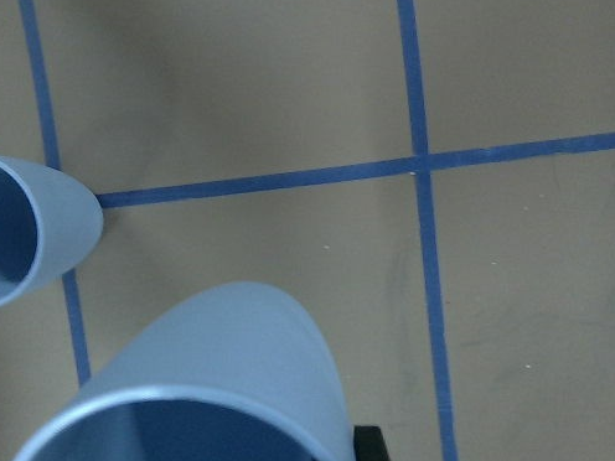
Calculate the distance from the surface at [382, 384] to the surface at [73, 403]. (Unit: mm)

About 284 millimetres, straight-line.

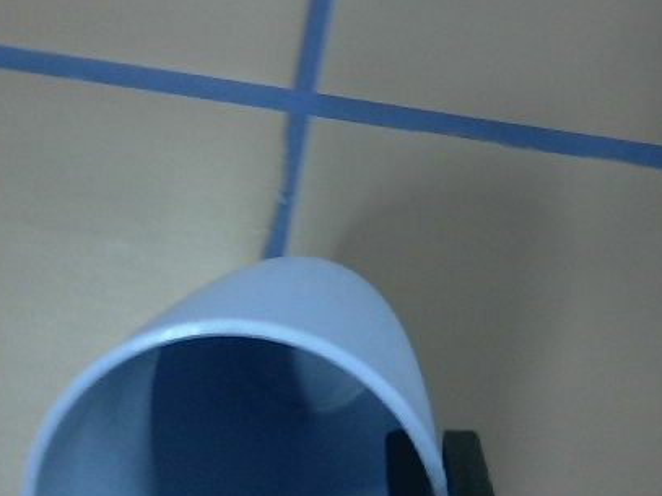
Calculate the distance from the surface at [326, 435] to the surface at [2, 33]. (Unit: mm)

About 220 millimetres, straight-line.

